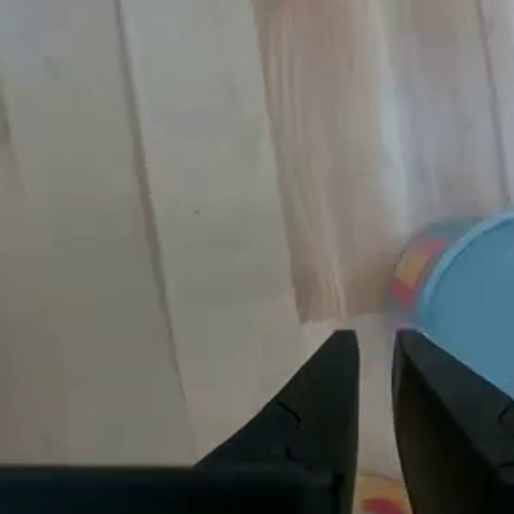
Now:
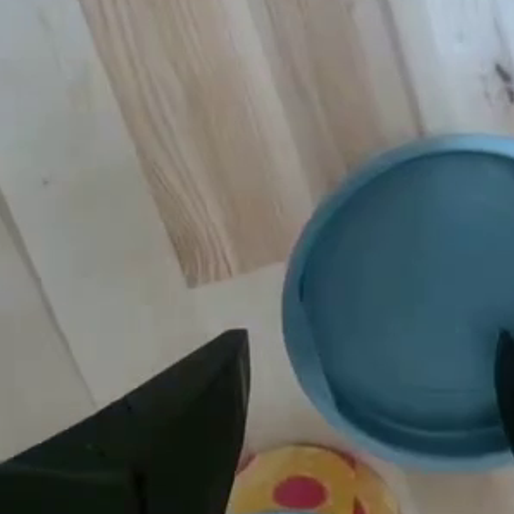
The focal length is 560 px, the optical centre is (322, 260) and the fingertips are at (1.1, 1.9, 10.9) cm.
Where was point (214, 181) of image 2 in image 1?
[340, 235]
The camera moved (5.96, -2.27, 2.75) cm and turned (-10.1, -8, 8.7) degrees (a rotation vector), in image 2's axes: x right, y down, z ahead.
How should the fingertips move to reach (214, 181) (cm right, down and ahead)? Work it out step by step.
Match in image 1: (340, 235)
Lens distortion: small
Corrected for the turn = (340, 235) rotated by (10.1, 8, -8.7) degrees = (409, 125)
Disparity in x = 409 - 214 = 195 px
Pixels from centre = 409 - 322 = 87 px
Depth = (focal length * move right - pixels from centre * move ahead) / disparity = (560 * 5.96 - 87 * 2.75) / 195 = (3337.6 - 239.25) / 195 = 3098.35 / 195 = 15.9 cm
Right of the camera = (x - centre x) * depth / focal length = (214 - 322) * 15.9 / 560 = -3.1 cm
Down from the camera = (y - centre y) * depth / focal length = (181 - 260) * 15.9 / 560 = -2.2 cm
From the fingertips = (right, down, depth) - fingertips = (-3.1, -2.2, 15.9) - (1.1, 1.9, 10.9) = (-4.2, -4.1, 5.0) cm
Between the fingers? no
